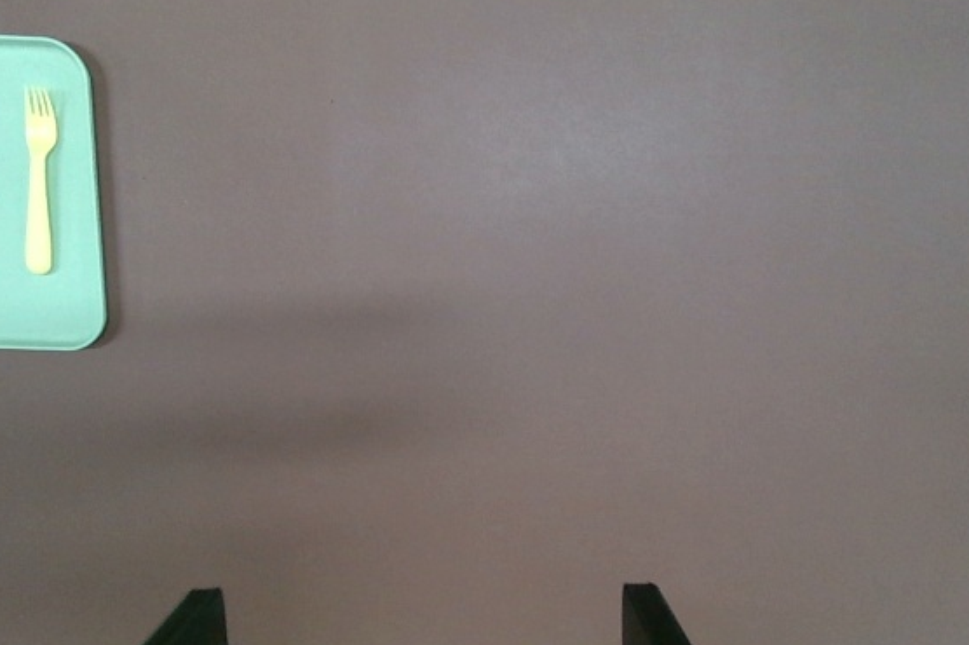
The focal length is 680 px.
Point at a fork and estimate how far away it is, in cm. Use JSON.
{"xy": [37, 180], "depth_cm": 58.2}
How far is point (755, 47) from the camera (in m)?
0.573
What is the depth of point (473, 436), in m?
0.643
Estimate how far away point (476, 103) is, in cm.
58.0
